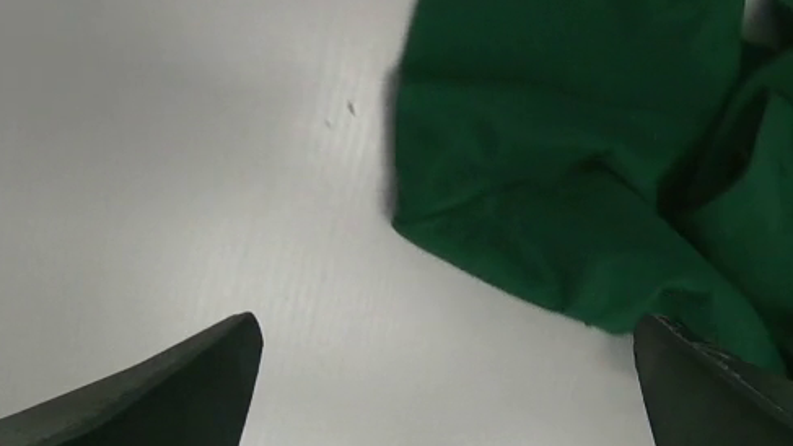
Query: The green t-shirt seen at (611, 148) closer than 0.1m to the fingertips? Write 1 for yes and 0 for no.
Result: 0
